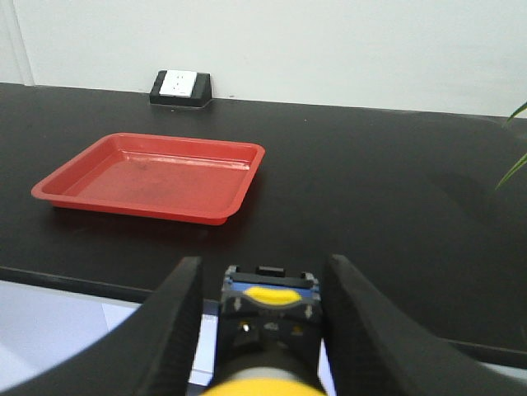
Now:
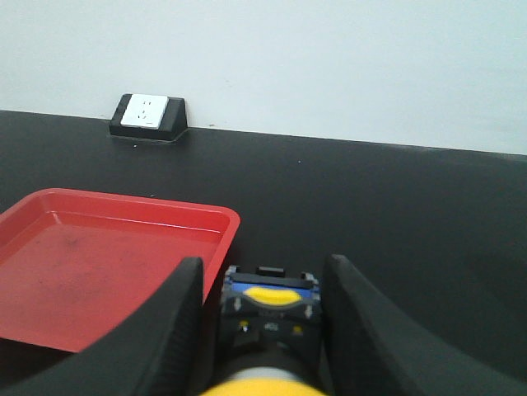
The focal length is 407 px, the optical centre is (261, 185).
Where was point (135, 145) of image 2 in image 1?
[172, 110]
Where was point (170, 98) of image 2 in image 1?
[198, 73]
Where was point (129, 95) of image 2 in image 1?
[165, 71]
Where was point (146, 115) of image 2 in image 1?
[179, 87]
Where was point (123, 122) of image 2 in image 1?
[161, 92]
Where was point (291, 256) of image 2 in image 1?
[301, 175]
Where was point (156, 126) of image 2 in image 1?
[189, 95]
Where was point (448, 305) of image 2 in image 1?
[410, 198]
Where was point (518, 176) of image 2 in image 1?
[474, 128]
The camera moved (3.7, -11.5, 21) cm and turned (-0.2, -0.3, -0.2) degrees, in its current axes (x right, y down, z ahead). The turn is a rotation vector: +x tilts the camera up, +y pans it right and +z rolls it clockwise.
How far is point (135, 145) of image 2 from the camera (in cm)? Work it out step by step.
Same point in image 1: (172, 110)
Lens distortion: small
Without the rotation = (172, 110) rotated by (0.2, 0.3, 0.2) degrees = (174, 108)
Parallax in x = 174 - 135 = 39 px
Pixels from centre = 174 - 261 = -87 px
Depth = (focal length * move right - pixels from centre * move ahead) / parallax = (407 * 3.7 - (-87) * 21) / 39 = (1505.9 - (-1827)) / 39 = 3332.9 / 39 = 85.5 cm
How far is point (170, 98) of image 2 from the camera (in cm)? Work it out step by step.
Same point in image 1: (198, 73)
Lens distortion: small
Without the rotation = (198, 73) rotated by (0.2, 0.3, 0.2) degrees = (201, 71)
Parallax in x = 201 - 170 = 31 px
Pixels from centre = 201 - 261 = -60 px
Depth = (focal length * move right - pixels from centre * move ahead) / parallax = (407 * 3.7 - (-60) * 21) / 31 = (1505.9 - (-1260)) / 31 = 2765.9 / 31 = 89.2 cm
